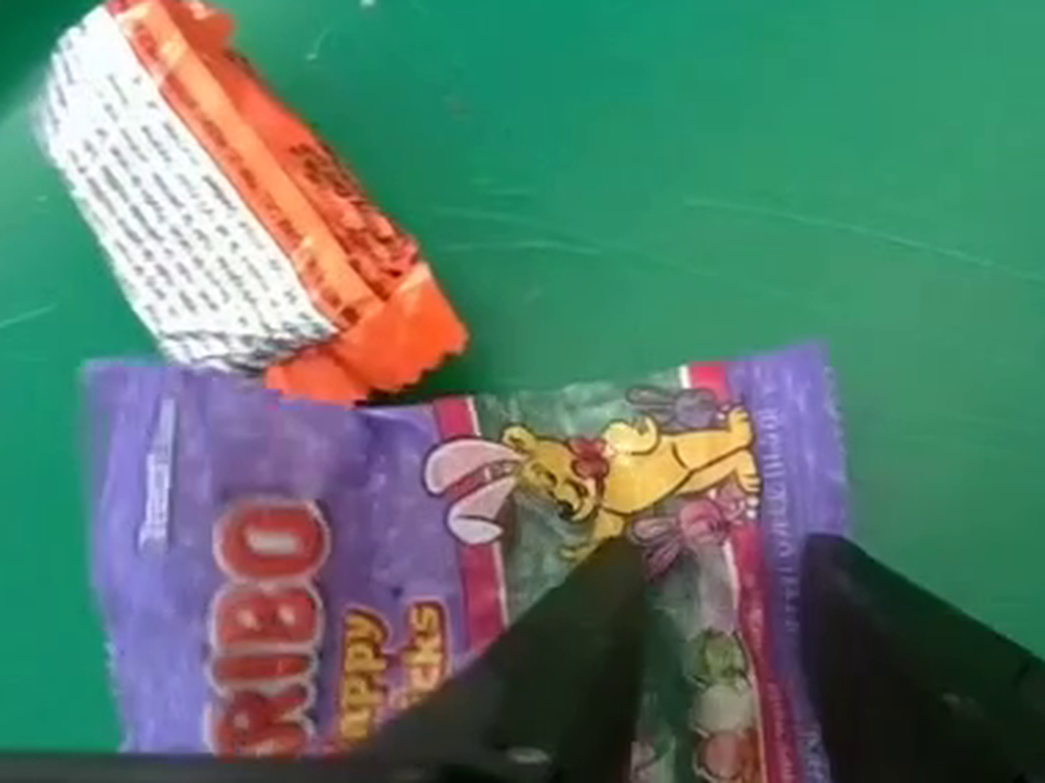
Does the orange-wrapped candy fit in 10 mm of space side to side?
Answer: Nope
I need the length of the orange-wrapped candy. Roughly is fine. Reply in plain English.
Answer: My estimate is 53 mm.
Measure the straight-line distance from the purple candy packet at (475, 618) to the orange-wrapped candy at (227, 188). Roughly is fine. Reply in plain English.
Answer: Somewhere around 55 mm.
